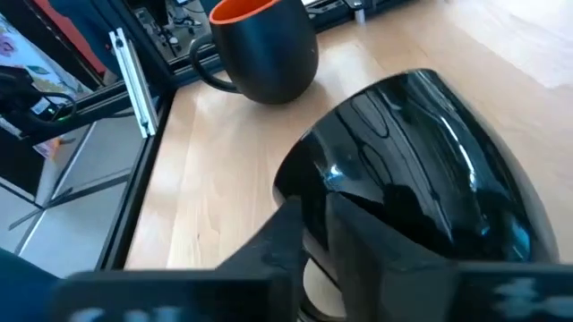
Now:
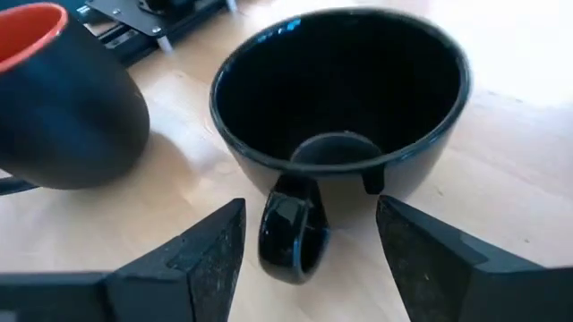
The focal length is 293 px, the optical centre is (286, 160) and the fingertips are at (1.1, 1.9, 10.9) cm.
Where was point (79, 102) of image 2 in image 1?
[273, 46]
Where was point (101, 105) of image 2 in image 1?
[286, 51]
